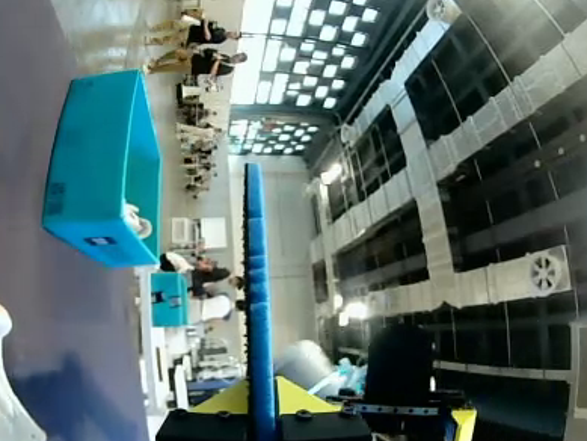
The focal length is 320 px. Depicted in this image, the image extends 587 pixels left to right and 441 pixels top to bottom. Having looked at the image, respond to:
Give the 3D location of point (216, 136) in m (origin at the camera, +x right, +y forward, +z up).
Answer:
(-1.782, 7.240, 2.011)

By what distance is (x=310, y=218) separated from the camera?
24.651ft

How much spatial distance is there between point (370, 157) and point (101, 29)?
5532mm

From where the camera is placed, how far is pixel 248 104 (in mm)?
7601

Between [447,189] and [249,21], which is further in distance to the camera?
[249,21]

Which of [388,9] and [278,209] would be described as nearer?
[388,9]

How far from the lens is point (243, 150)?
7461mm

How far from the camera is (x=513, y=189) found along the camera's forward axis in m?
3.61

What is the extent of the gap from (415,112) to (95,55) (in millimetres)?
4998

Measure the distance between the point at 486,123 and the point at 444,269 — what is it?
2320 millimetres

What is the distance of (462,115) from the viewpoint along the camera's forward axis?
4.25 meters

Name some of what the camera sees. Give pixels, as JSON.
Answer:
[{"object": "insole", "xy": [252, 265]}]

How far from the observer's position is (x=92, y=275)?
1.934 feet

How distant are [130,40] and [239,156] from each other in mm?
4386

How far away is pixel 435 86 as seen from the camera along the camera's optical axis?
474.9 centimetres

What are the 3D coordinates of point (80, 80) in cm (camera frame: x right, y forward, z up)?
(-38.4, 45.7, 27.5)

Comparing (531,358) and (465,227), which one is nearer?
(531,358)

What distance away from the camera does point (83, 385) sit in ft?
1.46
